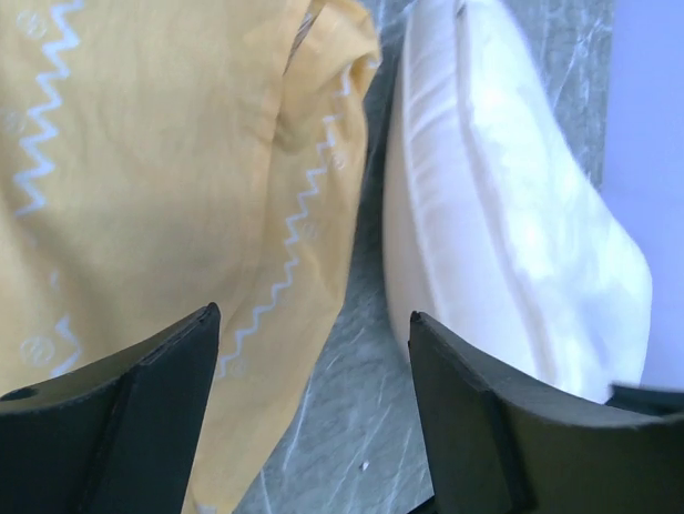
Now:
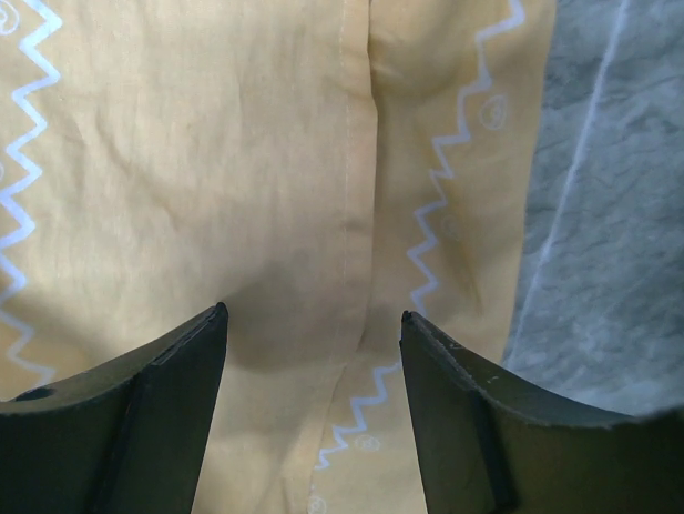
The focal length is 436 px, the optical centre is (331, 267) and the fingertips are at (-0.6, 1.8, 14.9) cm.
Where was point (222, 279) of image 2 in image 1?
[173, 230]
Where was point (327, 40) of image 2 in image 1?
[251, 105]
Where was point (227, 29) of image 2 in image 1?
[193, 81]
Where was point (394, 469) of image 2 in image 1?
[251, 397]
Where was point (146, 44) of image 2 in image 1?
[138, 73]
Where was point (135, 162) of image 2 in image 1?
[123, 144]
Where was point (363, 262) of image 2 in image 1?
[257, 238]
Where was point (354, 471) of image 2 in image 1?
[223, 400]
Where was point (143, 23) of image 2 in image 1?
[138, 61]
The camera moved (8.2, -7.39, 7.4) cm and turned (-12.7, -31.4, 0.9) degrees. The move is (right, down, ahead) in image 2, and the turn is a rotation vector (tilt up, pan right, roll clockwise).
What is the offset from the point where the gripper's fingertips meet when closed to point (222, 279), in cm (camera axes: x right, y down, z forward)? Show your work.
Match in image 1: (173, 230)
Lens distortion: small
Without the rotation = (173, 230) rotated by (12.7, 31.4, -0.9) degrees = (418, 131)
Shift in x = 418 - 222 = 196 px
Pixels from centre = 418 - 331 = 87 px
Depth = (focal length · move right - pixels from centre · move ahead) / shift = (436 · 8.2 - 87 · 7.4) / 196 = (3575.2 - 643.8) / 196 = 2931.4 / 196 = 15.0 cm
Right of the camera = (x - centre x) · depth / focal length = (222 - 331) · 15.0 / 436 = -3.8 cm
Down from the camera = (y - centre y) · depth / focal length = (279 - 267) · 15.0 / 436 = 0.4 cm
From the fingertips = (right, down, depth) - fingertips = (-3.8, 0.4, 15.0) - (-0.6, 1.8, 14.9) = (-3.2, -1.4, 0.1) cm
Between the fingers? maybe
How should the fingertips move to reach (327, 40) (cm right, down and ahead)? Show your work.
Match in image 1: (251, 105)
Lens distortion: small
Without the rotation = (251, 105) rotated by (12.7, 31.4, -0.9) degrees = (501, -33)
Shift in x = 501 - 327 = 174 px
Pixels from centre = 501 - 331 = 170 px
Depth = (focal length · move right - pixels from centre · move ahead) / shift = (436 · 8.2 - 170 · 7.4) / 174 = (3575.2 - 1258) / 174 = 2317.2 / 174 = 13.3 cm
Right of the camera = (x - centre x) · depth / focal length = (327 - 331) · 13.3 / 436 = -0.1 cm
Down from the camera = (y - centre y) · depth / focal length = (40 - 267) · 13.3 / 436 = -6.9 cm
From the fingertips = (right, down, depth) - fingertips = (-0.1, -6.9, 13.3) - (-0.6, 1.8, 14.9) = (0.5, -8.7, -1.6) cm
Between the fingers? no
